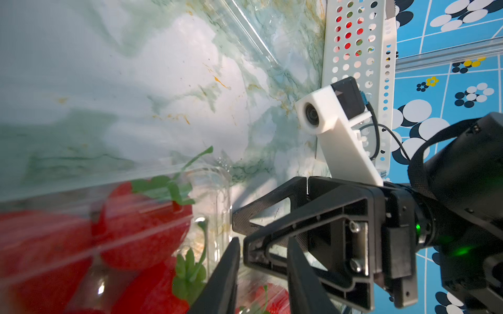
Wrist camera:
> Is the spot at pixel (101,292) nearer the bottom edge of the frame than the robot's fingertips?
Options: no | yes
yes
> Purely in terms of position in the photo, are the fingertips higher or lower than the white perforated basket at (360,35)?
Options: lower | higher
lower
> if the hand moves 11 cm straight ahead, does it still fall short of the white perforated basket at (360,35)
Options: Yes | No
Yes
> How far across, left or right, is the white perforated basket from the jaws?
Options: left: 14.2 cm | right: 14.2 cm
right: 14.2 cm
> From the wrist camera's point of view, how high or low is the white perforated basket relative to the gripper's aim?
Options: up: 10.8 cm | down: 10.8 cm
up: 10.8 cm
